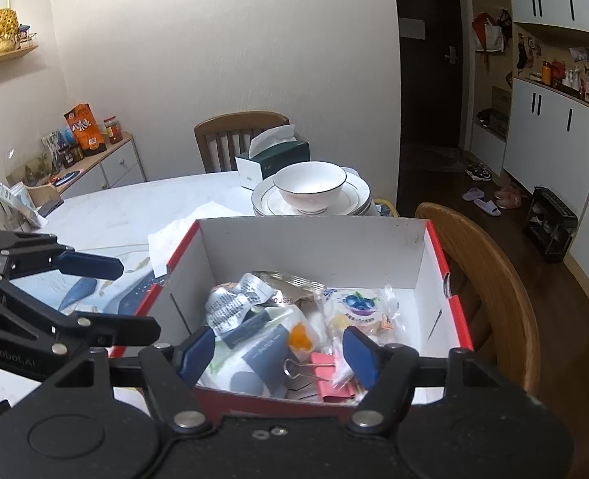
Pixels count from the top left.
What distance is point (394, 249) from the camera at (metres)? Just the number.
0.342
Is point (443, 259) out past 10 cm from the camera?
Yes
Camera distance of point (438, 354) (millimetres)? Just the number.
237
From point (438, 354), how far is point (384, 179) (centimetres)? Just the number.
129.5
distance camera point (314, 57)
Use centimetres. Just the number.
111.0
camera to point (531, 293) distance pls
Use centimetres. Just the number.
123.7
